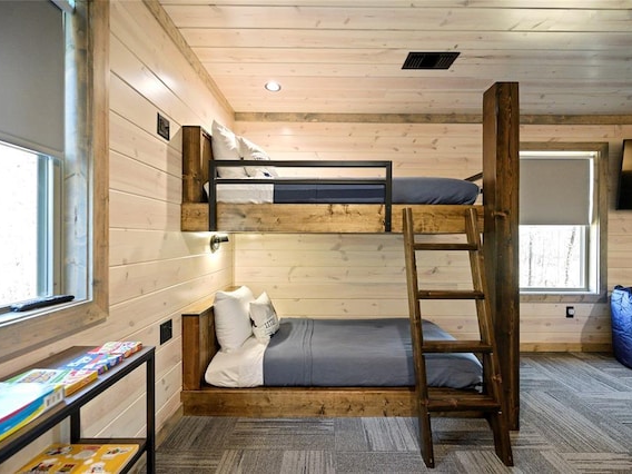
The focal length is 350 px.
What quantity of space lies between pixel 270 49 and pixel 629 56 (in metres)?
2.60

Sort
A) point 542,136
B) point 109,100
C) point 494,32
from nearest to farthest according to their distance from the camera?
point 109,100, point 494,32, point 542,136

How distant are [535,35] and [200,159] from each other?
2.37 m

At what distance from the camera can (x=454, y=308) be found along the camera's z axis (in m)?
3.71

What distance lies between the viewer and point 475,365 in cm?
235

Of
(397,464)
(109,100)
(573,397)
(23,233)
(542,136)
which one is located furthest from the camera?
(542,136)

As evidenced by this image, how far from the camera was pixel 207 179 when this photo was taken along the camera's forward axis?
2.57m

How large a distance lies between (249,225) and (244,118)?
1.87 meters

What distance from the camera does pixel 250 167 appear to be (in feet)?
8.39

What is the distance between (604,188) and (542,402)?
2482mm

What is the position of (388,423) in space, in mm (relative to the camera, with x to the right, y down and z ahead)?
(476, 1213, 2298)

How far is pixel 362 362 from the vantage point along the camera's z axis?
7.93 ft

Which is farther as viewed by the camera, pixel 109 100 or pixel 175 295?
pixel 175 295

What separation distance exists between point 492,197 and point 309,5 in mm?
1601

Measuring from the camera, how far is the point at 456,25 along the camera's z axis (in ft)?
7.16

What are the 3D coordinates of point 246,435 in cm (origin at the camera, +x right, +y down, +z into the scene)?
(-43, 122, 220)

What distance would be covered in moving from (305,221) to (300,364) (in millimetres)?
972

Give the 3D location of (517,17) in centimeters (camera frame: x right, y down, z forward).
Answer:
(122, -132, 211)

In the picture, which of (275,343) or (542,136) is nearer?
(275,343)

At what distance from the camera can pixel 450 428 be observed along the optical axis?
2.25 meters

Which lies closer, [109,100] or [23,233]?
[23,233]

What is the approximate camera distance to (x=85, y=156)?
150 cm

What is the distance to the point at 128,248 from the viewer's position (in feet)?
5.85
